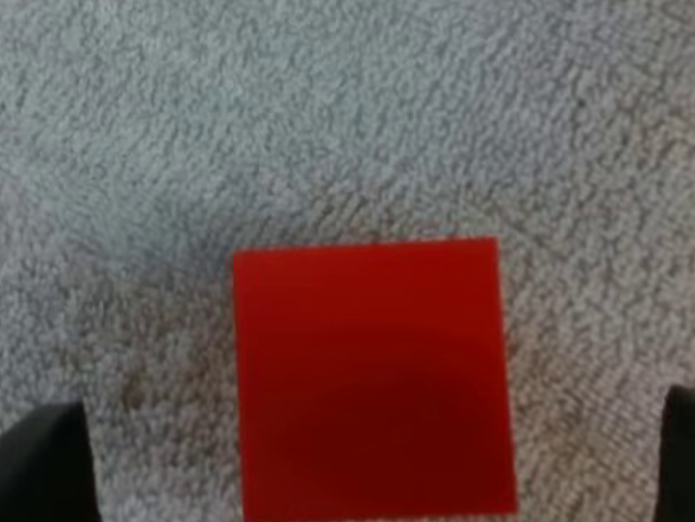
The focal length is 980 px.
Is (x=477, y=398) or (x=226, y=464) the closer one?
(x=477, y=398)

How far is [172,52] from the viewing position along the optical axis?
0.182m

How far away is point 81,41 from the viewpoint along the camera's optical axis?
183 mm

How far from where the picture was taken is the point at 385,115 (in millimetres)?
181

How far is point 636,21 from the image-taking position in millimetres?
182

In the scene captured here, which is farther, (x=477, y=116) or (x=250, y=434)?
(x=477, y=116)

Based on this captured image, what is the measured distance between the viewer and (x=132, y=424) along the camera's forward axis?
176mm

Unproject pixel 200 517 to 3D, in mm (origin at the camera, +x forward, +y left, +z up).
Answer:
(174, 26, -46)

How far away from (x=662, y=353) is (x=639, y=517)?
2.9 cm

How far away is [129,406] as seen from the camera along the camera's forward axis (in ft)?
0.577

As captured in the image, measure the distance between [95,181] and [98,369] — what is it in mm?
35

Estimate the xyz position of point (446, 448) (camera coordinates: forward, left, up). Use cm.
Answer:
(13.7, -1.4, -2.6)

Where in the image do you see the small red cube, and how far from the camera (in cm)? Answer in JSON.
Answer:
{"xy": [374, 379], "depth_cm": 13.9}

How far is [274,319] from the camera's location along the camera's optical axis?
140 mm

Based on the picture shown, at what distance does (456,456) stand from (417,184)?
0.059 m

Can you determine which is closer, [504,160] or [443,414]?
[443,414]

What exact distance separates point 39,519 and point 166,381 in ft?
0.280

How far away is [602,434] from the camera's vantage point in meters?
0.174
